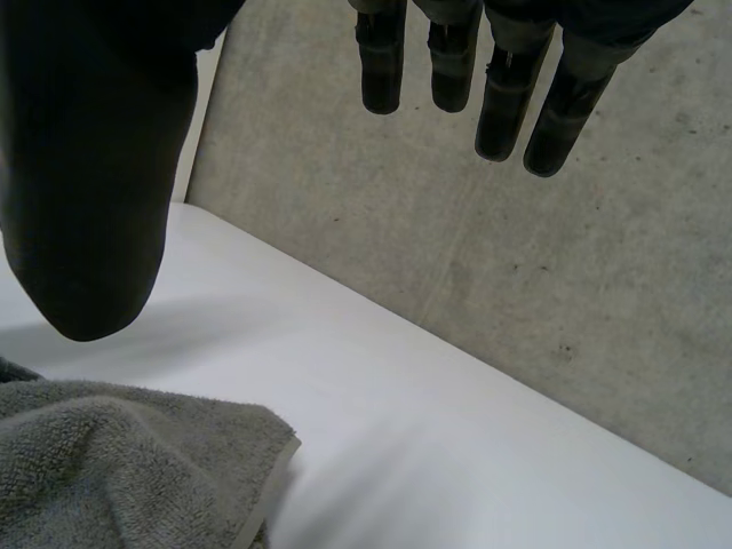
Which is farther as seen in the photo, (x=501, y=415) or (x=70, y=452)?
(x=501, y=415)

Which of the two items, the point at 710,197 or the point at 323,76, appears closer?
the point at 710,197

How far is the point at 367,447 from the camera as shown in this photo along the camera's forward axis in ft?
1.31

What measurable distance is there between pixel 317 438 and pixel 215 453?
0.12 metres

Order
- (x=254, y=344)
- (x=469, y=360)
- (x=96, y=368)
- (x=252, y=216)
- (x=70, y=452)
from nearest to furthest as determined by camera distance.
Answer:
(x=70, y=452) < (x=96, y=368) < (x=254, y=344) < (x=469, y=360) < (x=252, y=216)

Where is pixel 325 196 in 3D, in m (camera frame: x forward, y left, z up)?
(0.801, 0.065, 0.132)

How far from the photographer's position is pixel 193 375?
417mm

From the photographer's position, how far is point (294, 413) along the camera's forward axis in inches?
16.17

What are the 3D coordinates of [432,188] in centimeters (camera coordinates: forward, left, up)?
(70.4, -11.1, 12.9)

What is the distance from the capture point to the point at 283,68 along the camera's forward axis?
819mm

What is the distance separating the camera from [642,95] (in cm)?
56.2

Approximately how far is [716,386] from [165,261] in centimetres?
74.0

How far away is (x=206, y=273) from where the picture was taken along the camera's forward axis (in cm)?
64.1

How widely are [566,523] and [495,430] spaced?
0.12 m

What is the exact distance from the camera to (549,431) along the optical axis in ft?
1.80

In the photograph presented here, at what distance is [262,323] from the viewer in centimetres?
55.7

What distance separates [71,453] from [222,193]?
742mm

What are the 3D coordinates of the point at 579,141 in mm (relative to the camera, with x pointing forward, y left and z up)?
(600, -291, 173)

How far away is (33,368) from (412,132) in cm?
57.6

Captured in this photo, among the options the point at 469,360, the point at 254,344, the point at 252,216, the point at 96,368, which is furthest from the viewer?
the point at 252,216

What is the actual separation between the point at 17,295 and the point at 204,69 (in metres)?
0.59

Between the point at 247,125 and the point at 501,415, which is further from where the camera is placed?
the point at 247,125

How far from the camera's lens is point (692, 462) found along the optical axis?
57.1 centimetres
